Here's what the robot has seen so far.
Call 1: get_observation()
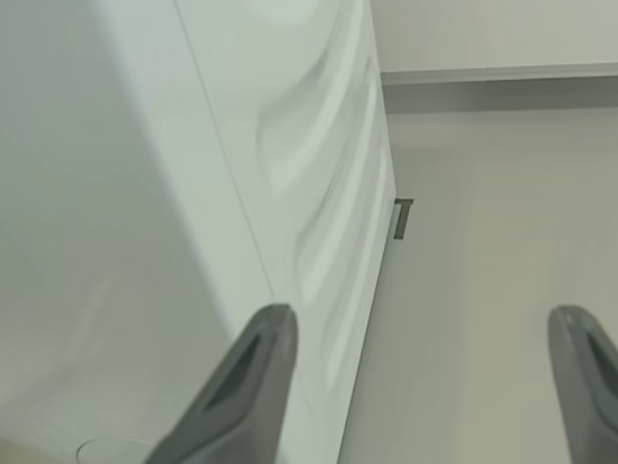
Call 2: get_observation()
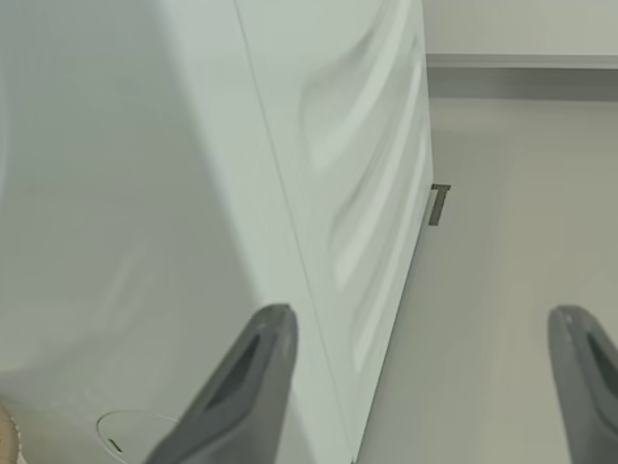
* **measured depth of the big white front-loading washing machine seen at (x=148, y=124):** 268 millimeters
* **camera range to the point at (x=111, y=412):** 434 millimeters
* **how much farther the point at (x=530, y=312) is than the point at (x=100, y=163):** 315 millimeters
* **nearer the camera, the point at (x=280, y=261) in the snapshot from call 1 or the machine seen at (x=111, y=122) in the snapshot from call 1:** The machine seen at (x=111, y=122) in the snapshot from call 1
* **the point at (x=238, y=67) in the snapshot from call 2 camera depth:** 286 millimeters
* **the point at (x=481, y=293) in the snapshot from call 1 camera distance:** 658 millimeters
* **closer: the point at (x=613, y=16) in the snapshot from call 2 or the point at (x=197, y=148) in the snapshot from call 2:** The point at (x=197, y=148) in the snapshot from call 2
